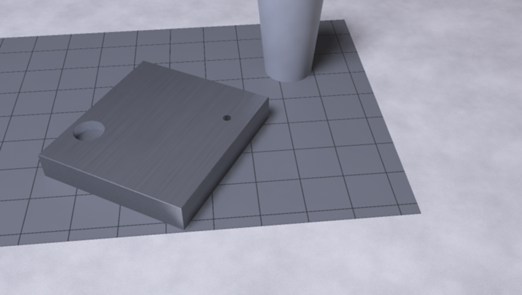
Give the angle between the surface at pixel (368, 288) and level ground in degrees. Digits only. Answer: 0
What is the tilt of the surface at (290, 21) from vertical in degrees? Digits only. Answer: 5
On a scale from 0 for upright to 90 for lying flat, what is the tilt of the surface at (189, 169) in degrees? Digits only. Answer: 90
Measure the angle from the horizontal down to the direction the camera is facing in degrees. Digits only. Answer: 42
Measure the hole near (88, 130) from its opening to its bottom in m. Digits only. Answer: 0.009
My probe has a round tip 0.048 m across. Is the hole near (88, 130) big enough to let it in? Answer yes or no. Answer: No
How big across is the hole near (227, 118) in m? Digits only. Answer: 0.008
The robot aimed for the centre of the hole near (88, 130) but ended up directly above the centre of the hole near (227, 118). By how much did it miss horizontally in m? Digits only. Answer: 0.120
